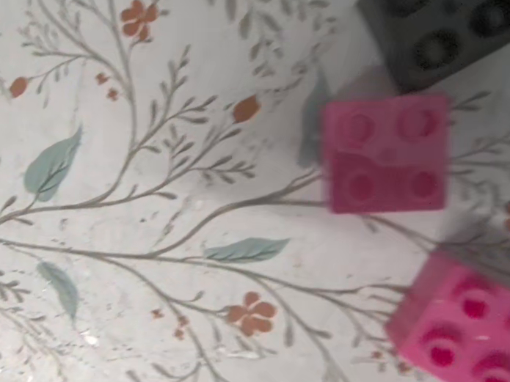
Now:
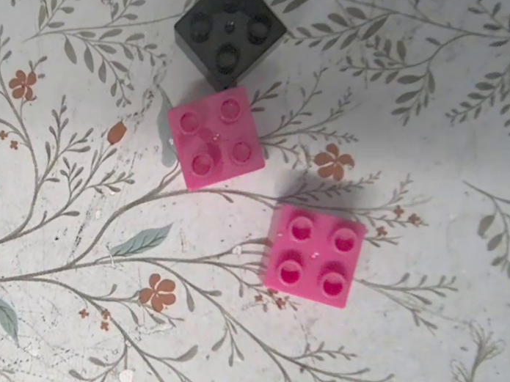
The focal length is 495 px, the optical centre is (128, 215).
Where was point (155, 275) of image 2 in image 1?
[253, 293]
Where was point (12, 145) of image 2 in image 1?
[109, 94]
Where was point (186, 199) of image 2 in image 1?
[316, 215]
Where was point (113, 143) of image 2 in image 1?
[238, 121]
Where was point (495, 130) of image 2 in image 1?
out of view
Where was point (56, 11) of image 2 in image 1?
out of view
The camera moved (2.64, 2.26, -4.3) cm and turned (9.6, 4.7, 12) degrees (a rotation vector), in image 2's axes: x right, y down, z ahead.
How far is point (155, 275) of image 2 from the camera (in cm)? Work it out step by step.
Same point in image 1: (253, 293)
Lens distortion: small
Without the rotation = (253, 293) rotated by (-9.6, -4.7, -12) degrees = (237, 354)
Disparity in x = 237 - 155 = 82 px
Pixels from centre = 237 - 128 = 109 px
Depth = (focal length * move right - pixels from centre * move ahead) / disparity = (495 * 2.64 - 109 * (-4.3)) / 82 = (1306.8 - (-468.7)) / 82 = 1775.5 / 82 = 21.7 cm
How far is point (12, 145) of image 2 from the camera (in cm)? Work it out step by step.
Same point in image 1: (109, 94)
Lens distortion: small, but non-square pixels can throw off triangulation
Depth by eye ≈ 22.6 cm
